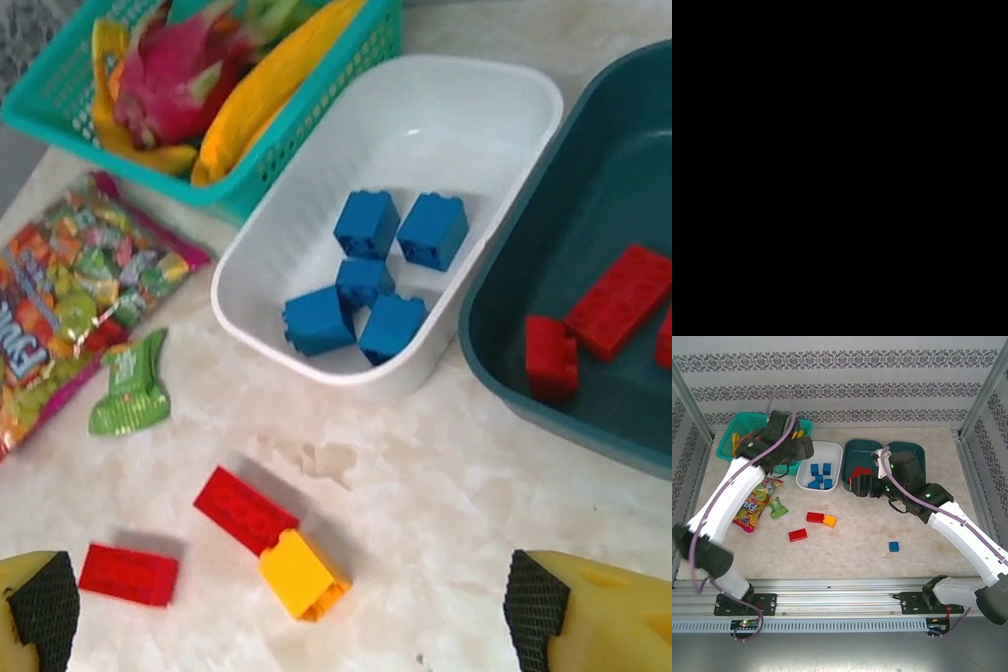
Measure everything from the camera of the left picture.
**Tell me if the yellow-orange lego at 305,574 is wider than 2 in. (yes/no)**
No.

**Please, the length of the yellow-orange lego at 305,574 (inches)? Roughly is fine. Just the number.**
2

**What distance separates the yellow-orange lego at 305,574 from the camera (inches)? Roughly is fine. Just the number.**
13

